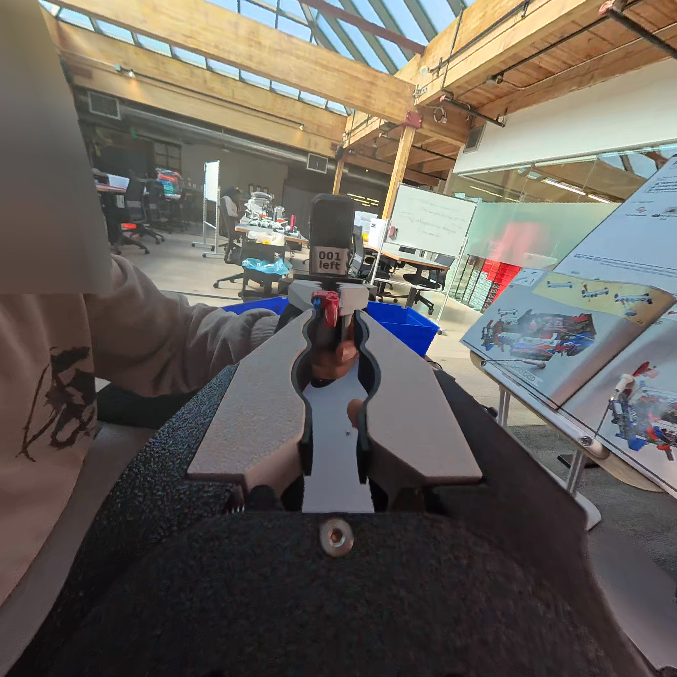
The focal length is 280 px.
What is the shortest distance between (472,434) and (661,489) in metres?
0.385

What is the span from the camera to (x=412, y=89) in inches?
190.78

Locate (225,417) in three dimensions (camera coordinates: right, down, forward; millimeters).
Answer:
(-30, 21, 77)

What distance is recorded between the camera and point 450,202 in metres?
3.047

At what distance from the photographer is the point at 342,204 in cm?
28.4

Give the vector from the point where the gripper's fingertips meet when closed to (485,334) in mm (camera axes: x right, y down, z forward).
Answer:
(282, 7, 392)

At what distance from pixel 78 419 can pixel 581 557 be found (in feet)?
1.540

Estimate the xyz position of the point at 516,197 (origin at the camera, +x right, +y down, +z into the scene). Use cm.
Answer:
(291.3, -231.7, 466.0)

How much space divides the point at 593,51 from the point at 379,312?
198.74 inches

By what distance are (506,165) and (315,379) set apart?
6006 mm

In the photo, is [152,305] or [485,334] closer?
[152,305]

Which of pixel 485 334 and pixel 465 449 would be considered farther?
pixel 485 334

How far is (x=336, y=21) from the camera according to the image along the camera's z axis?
4.786 m

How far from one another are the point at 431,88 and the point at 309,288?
6095 millimetres

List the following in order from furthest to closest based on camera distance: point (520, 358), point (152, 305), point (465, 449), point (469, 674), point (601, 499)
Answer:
point (601, 499), point (520, 358), point (152, 305), point (465, 449), point (469, 674)

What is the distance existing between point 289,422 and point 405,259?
367.0cm

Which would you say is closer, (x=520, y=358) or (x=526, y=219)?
(x=520, y=358)

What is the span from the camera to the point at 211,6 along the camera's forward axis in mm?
3736

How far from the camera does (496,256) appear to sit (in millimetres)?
4854

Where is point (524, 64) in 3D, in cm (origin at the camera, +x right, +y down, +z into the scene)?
(254.1, -374.7, 388.7)

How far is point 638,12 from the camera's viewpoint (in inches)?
111.08

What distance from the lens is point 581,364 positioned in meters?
0.376

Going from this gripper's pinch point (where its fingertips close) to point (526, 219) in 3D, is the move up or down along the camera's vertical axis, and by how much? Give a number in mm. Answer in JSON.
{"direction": "up", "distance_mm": 1817}

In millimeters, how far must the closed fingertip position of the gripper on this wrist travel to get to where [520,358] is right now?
434

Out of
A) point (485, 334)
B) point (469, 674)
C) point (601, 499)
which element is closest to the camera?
point (469, 674)

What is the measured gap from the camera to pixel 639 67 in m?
3.143

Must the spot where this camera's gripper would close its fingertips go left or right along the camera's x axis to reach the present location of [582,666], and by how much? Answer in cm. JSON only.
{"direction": "right", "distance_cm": 3.2}
